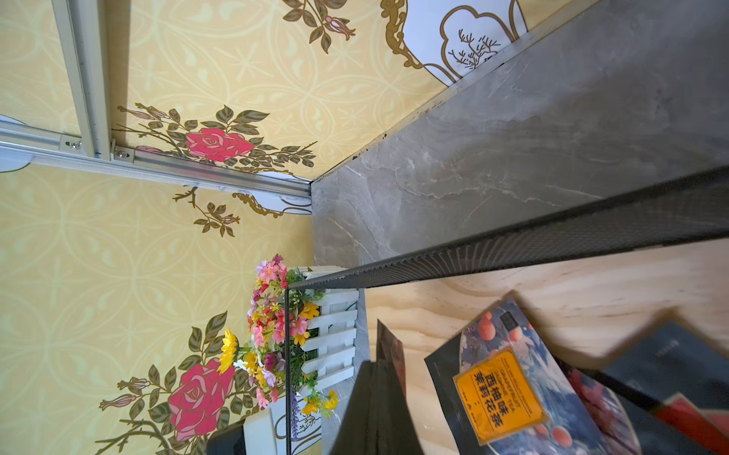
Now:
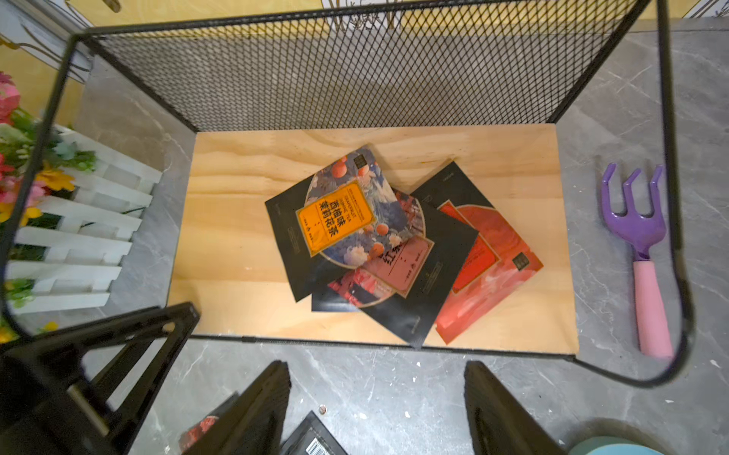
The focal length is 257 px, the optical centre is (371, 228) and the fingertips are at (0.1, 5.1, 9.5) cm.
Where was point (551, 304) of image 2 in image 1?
out of view
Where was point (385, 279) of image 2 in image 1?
out of view
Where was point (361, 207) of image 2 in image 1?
[524, 392]
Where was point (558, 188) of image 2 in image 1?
out of view
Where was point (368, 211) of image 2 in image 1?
[534, 400]
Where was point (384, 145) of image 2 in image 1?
[536, 291]
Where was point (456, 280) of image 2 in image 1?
out of view
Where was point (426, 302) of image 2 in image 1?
out of view
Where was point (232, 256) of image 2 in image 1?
[411, 410]
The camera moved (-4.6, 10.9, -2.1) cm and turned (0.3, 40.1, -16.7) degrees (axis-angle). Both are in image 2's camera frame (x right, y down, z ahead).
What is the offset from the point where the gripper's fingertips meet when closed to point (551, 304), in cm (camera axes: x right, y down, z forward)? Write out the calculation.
Same point in image 1: out of view, so can't triangulate
Depth: about 16.8 cm
Right of the camera: about 11.8 cm
Down from the camera: about 4.6 cm
Offset = (right, down, depth) - fingertips = (11.8, 4.6, 16.8) - (0.1, 5.1, 9.5) = (11.7, -0.5, 7.3) cm
Is that point where the fingertips would close? no
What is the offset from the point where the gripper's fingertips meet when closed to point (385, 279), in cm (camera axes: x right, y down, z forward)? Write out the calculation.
Same point in image 1: out of view, so can't triangulate
Depth: about 17.0 cm
Right of the camera: about 0.9 cm
Down from the camera: about 3.1 cm
Offset = (right, down, depth) - fingertips = (0.9, 3.1, 17.0) - (0.1, 5.1, 9.5) = (0.8, -2.0, 7.5) cm
Is that point where the fingertips would close? no
